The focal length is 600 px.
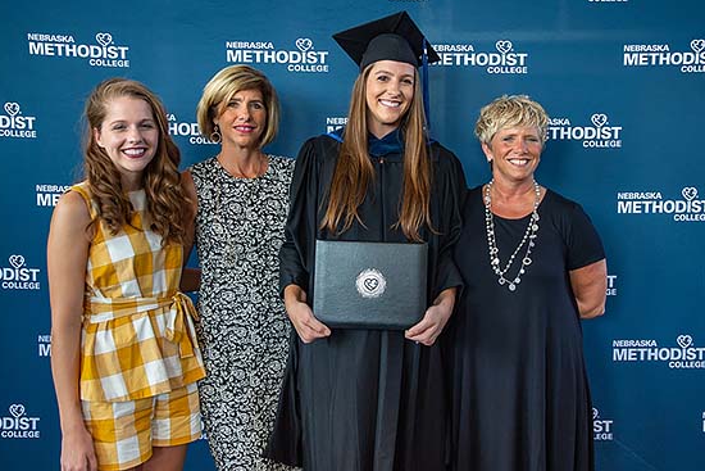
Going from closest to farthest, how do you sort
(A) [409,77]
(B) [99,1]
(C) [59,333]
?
(C) [59,333] < (A) [409,77] < (B) [99,1]

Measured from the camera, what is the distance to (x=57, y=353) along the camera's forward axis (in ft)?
5.05

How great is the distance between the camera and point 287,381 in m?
1.89

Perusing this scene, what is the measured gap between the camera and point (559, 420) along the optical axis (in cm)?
189

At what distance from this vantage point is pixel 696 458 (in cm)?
261

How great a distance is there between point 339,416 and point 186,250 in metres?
0.69

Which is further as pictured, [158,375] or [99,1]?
[99,1]

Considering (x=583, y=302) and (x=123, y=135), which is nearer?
(x=123, y=135)

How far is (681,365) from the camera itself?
2583 millimetres

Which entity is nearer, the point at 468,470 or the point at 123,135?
the point at 123,135

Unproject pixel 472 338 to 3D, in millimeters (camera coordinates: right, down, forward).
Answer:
(377, 322, 1891)

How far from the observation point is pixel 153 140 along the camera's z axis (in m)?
1.61

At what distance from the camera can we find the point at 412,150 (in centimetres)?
179

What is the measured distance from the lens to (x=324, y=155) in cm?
185

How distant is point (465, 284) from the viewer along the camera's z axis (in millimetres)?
1892

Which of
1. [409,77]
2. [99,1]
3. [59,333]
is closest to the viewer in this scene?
[59,333]

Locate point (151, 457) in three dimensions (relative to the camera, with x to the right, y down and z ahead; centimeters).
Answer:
(-58, 64, 174)

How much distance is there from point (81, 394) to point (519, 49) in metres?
2.05

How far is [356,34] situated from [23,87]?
1.48 m

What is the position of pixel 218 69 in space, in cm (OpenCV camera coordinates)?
(-55, -69, 249)

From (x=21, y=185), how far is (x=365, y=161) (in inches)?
62.7

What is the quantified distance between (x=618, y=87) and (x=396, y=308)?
1.55 meters

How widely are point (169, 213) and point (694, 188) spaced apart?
213 cm
